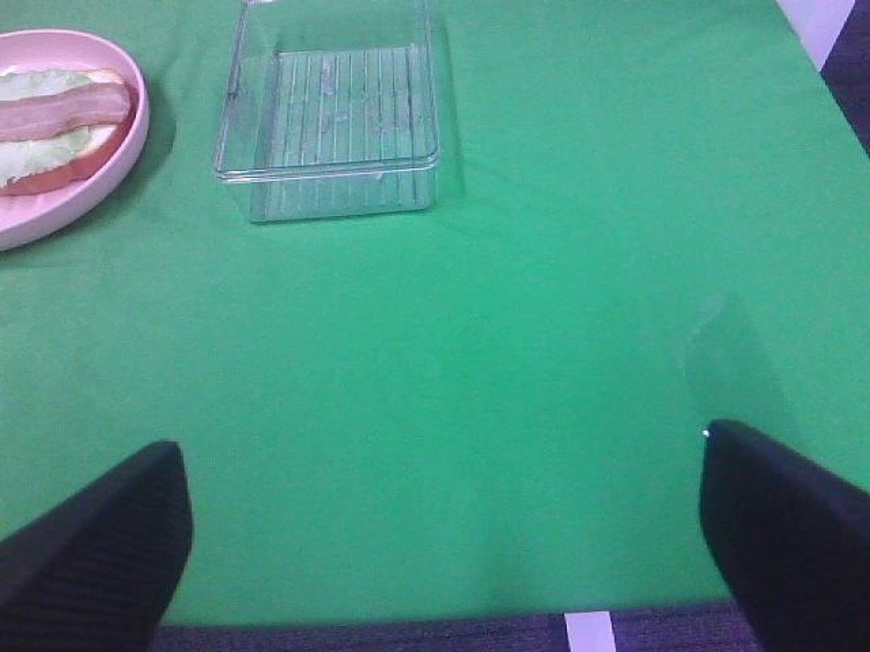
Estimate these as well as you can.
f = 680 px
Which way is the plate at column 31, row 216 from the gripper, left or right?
Left
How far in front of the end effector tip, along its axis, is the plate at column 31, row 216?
11.8 in
